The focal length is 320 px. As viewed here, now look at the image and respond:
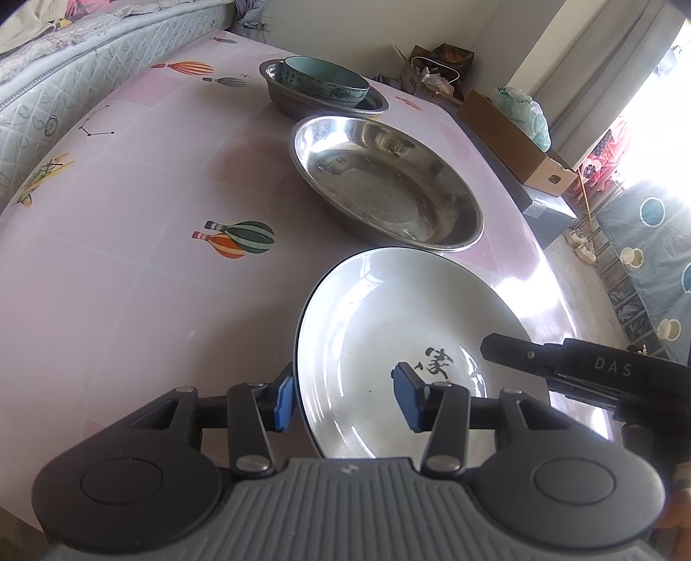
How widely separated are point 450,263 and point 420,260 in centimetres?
2.3

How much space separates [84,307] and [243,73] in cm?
41.5

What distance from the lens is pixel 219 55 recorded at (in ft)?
1.297

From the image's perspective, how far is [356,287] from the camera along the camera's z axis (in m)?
0.187

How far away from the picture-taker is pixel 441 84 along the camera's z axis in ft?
4.345

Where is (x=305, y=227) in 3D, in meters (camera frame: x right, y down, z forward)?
(-0.032, -0.051, 0.240)

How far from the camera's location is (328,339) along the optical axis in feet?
0.551

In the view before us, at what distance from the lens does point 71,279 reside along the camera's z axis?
0.465 ft

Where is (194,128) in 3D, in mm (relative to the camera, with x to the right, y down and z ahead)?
(-151, -164, 261)

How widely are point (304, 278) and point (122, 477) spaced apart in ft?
0.571

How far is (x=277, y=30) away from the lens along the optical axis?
1.315 m

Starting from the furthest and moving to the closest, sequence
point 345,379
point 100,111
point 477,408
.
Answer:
point 100,111 > point 345,379 > point 477,408

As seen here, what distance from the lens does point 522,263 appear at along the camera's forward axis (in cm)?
35.1

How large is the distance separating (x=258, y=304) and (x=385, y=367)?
8.4 cm

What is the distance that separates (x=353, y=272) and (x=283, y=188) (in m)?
0.121

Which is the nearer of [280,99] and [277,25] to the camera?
[280,99]

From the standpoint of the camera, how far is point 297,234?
0.233m

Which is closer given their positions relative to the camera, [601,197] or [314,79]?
[314,79]

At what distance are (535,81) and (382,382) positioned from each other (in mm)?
1620

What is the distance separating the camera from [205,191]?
0.222m

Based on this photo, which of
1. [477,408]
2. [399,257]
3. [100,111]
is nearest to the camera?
[477,408]

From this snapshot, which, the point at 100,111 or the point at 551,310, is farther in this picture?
the point at 551,310

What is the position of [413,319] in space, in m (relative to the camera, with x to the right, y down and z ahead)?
(0.042, 0.016, 0.204)
